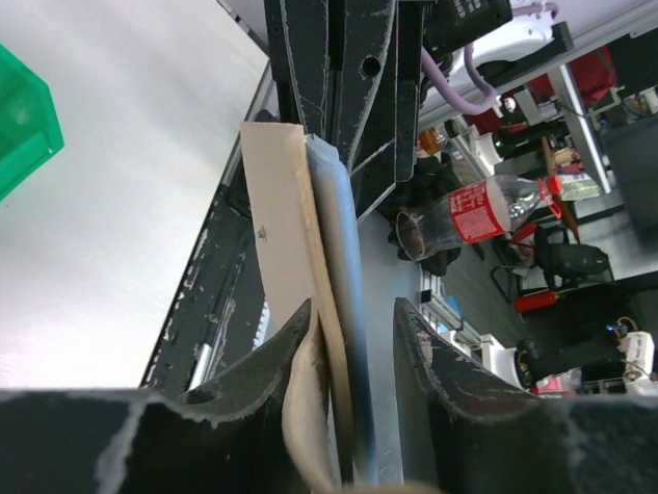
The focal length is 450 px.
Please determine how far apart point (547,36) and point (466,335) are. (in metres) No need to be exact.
They're about 0.74 m apart.

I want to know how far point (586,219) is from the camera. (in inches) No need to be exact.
Roughly 160 in.

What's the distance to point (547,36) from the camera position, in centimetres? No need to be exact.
About 44 cm.

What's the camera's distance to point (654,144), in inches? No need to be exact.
151 in or so.

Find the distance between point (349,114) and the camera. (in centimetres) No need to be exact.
I'd estimate 19 cm.

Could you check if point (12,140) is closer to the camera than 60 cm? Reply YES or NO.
YES

